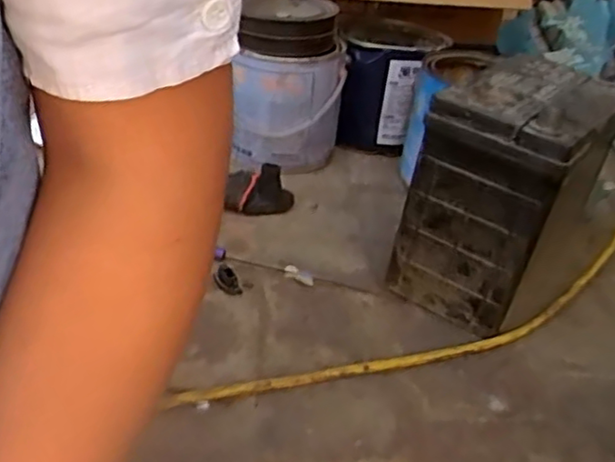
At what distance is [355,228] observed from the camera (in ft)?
2.51

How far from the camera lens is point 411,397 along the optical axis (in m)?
0.53

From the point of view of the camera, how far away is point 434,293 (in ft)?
2.03

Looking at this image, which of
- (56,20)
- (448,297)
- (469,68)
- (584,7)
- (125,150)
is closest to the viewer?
(56,20)

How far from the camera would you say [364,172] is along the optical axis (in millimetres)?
893

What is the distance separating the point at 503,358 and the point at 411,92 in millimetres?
419

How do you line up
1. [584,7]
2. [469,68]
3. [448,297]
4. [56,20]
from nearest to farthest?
[56,20] < [448,297] < [469,68] < [584,7]

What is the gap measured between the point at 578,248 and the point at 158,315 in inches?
24.35

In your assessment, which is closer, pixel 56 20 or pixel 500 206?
pixel 56 20

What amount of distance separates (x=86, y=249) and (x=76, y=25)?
0.07 m

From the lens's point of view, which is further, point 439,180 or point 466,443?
point 439,180

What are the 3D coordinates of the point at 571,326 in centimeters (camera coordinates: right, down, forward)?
(26.0, 9.4, 64.6)

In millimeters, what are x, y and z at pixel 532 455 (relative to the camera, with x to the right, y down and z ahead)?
(167, 166, 487)

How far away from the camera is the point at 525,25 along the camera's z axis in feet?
4.35

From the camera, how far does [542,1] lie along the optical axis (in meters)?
1.20

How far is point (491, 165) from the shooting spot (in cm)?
53.4

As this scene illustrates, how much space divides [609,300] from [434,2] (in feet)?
1.81

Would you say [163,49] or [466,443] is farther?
[466,443]

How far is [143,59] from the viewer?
0.18 meters

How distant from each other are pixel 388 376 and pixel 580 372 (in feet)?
0.57

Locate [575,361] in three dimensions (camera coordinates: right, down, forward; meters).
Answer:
(0.239, 0.116, 0.585)

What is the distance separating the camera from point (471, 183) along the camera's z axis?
55.2cm

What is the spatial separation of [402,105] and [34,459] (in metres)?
0.75
